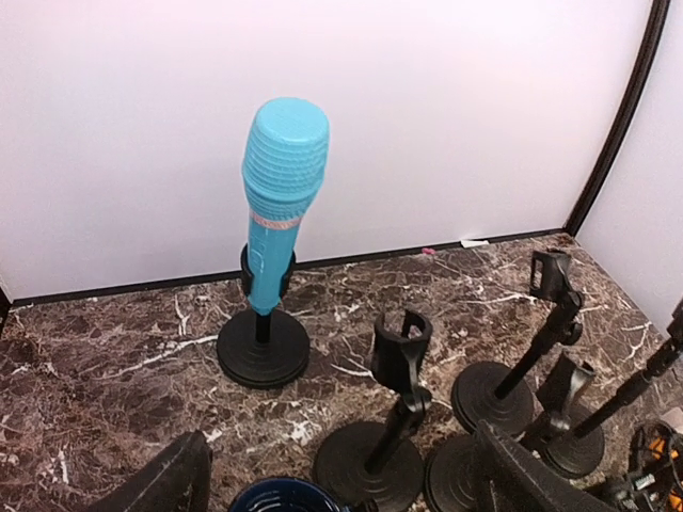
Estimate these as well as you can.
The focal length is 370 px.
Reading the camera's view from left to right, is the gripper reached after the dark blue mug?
Yes

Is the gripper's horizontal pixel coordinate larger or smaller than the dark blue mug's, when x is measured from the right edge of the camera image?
Smaller

